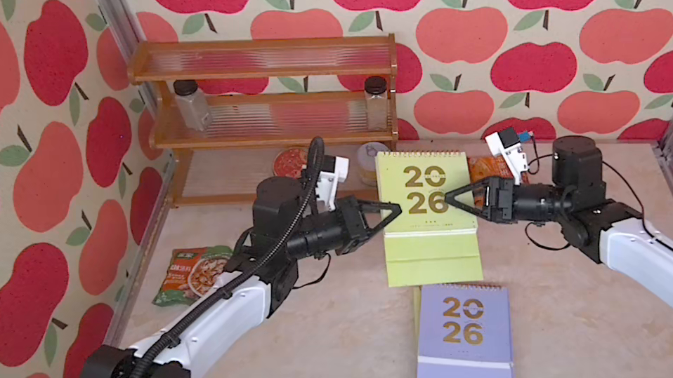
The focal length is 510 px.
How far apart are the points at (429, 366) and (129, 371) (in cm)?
48.0
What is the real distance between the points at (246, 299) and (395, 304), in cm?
42.6
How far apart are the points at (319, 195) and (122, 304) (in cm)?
54.4
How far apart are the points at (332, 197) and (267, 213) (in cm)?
12.8
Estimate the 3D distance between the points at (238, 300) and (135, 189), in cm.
65.4
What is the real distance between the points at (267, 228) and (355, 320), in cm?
35.9
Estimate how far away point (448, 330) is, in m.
0.85
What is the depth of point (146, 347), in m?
0.48
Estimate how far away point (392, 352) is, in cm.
91.0
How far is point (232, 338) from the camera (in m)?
0.56
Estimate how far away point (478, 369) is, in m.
0.82
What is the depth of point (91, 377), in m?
0.44
